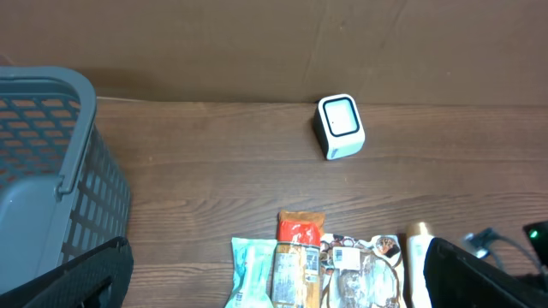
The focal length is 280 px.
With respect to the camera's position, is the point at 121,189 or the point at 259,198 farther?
the point at 259,198

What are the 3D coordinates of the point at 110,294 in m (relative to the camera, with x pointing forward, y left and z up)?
(0.084, 0.050, -0.043)

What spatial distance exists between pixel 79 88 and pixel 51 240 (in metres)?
0.177

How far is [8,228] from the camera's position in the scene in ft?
1.673

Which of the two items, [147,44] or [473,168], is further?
[473,168]

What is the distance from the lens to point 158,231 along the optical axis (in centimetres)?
53.6

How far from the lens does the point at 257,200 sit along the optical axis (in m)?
0.585

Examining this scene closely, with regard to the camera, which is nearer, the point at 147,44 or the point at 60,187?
the point at 60,187

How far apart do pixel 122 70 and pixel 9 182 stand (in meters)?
0.309

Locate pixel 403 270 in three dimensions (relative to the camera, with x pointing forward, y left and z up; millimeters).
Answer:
(528, -245, -222)

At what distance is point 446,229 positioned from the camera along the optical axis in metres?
0.593

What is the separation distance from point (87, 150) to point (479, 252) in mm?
597

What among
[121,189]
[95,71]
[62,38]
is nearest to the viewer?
[121,189]

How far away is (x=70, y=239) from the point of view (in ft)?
1.014

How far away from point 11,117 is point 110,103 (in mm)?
276

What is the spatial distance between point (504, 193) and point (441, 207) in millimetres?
176

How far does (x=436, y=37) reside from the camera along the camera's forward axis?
0.566 meters

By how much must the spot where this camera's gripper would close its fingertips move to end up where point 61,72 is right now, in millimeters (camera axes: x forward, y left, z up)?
(243, 263, 136)

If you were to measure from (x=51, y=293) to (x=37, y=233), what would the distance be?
606 mm

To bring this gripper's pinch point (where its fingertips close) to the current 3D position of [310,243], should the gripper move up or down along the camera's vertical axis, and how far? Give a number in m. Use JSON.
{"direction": "down", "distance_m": 0.132}

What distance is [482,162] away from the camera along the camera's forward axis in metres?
0.685

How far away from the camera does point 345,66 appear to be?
62.5cm

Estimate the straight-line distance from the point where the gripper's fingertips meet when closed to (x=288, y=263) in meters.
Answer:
0.434

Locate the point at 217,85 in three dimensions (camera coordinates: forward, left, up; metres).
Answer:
(0.663, 0.138, 0.165)

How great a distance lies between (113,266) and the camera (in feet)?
0.272

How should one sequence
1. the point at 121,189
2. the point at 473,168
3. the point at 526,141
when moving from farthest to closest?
the point at 526,141 → the point at 473,168 → the point at 121,189

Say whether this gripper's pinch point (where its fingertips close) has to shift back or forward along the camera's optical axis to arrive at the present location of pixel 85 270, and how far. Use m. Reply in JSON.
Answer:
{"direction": "back", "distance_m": 0.023}
